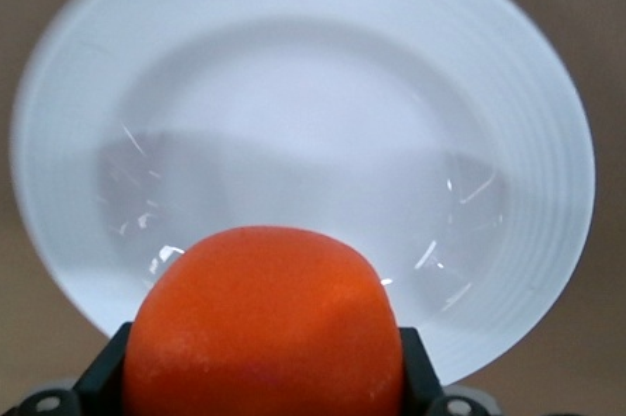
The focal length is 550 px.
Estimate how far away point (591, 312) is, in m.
0.26
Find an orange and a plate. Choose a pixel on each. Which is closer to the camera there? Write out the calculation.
Orange: at (263, 382), depth ~ 11.7 cm
Plate: at (294, 70), depth ~ 20.1 cm
Compare the depths: 11.7 < 20.1
Answer: orange
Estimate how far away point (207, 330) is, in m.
0.12
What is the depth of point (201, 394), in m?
0.12
